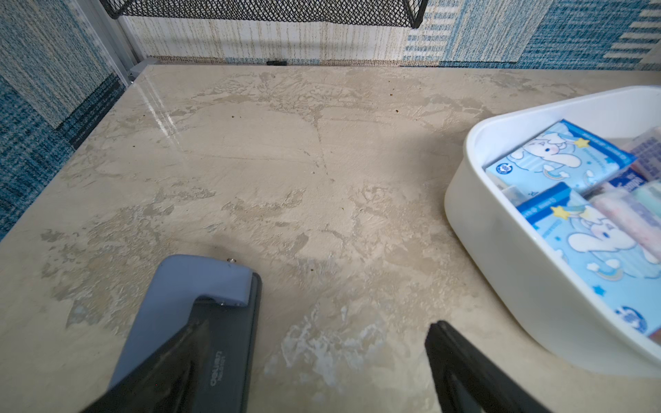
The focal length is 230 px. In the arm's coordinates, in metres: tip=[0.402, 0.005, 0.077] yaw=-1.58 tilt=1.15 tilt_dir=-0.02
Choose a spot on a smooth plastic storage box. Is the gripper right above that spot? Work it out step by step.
Smooth plastic storage box: at (554, 304)
Going straight down, the gripper lands at: (318, 353)
Error right in the image ≈ 0.120 m
Error up in the image ≈ 0.014 m
Image right, in the arm's axes = (cos(yaw), sin(yaw)) = (cos(-1.58), sin(-1.58)) = (-0.009, -1.000)
Image up, in the arm's axes = (-sin(yaw), cos(yaw)) = (1.000, -0.009)
Move = error right · image right + error up · image up = 0.120 · (-0.009, -1.000) + 0.014 · (1.000, -0.009) = (0.013, -0.120) m
New position = tip + move = (0.402, 0.005) + (0.013, -0.120) = (0.415, -0.115) m
Distance to move = √(0.013² + (-0.120)²) = 0.121 m
Lined up (within 0.02 m)? 0.121 ≥ 0.02, so no
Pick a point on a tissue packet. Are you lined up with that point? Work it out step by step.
Tissue packet: at (575, 234)
Going straight down, the gripper lands at: (318, 353)
Error right in the image ≈ 0.142 m
Error up in the image ≈ 0.045 m
Image right, in the arm's axes = (cos(yaw), sin(yaw)) = (cos(-1.58), sin(-1.58)) = (-0.009, -1.000)
Image up, in the arm's axes = (-sin(yaw), cos(yaw)) = (1.000, -0.009)
Move = error right · image right + error up · image up = 0.142 · (-0.009, -1.000) + 0.045 · (1.000, -0.009) = (0.044, -0.142) m
New position = tip + move = (0.402, 0.005) + (0.044, -0.142) = (0.446, -0.137) m
Distance to move = √(0.044² + (-0.142)²) = 0.149 m
Lined up (within 0.02 m)? 0.149 ≥ 0.02, so no
